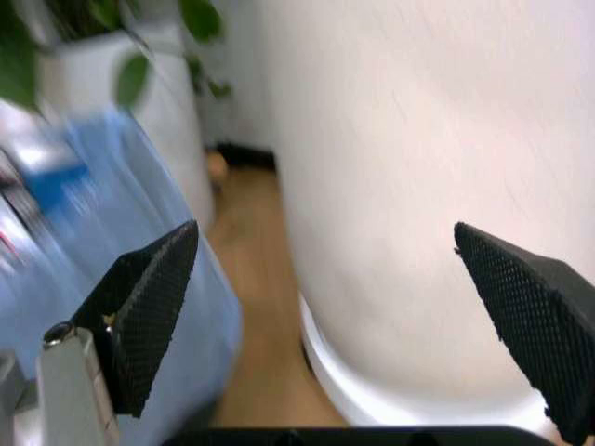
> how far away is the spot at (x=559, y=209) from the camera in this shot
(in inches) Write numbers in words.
Eight inches.
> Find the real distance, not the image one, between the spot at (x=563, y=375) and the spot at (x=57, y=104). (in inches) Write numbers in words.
Twenty-nine inches.
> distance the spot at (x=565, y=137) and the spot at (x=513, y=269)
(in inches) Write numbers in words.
Six inches.
